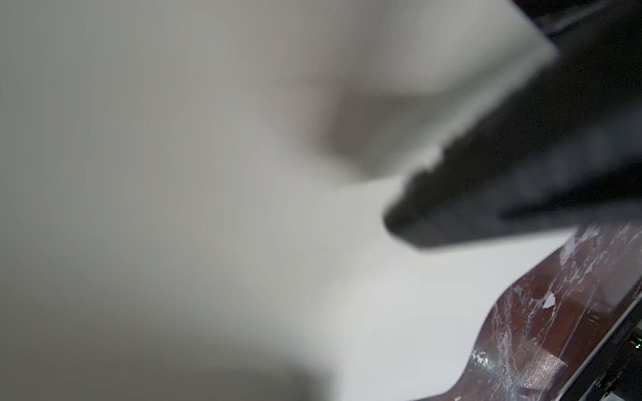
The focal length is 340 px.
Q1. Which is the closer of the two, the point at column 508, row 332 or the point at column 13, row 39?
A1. The point at column 13, row 39

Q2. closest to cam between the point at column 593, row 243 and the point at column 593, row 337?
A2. The point at column 593, row 243

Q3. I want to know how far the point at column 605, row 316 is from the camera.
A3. 287 millimetres

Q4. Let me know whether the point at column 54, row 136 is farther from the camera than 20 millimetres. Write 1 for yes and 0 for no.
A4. 1

